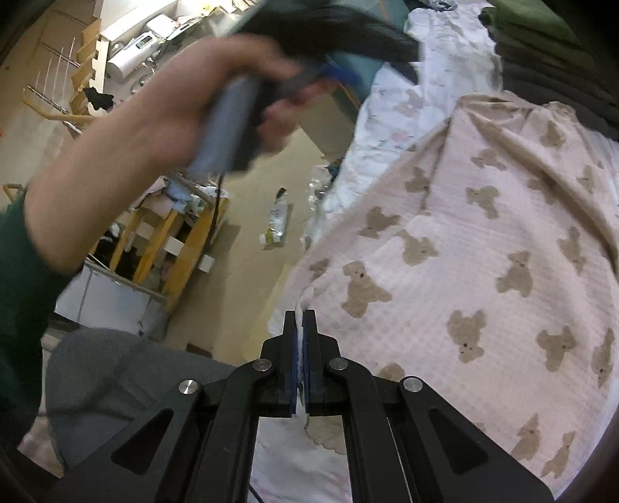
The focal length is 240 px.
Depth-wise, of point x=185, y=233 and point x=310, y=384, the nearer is point x=310, y=384.
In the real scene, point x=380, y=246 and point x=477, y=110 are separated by 26.2 cm, point to point.
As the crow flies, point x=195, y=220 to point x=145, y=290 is 56.7 cm.
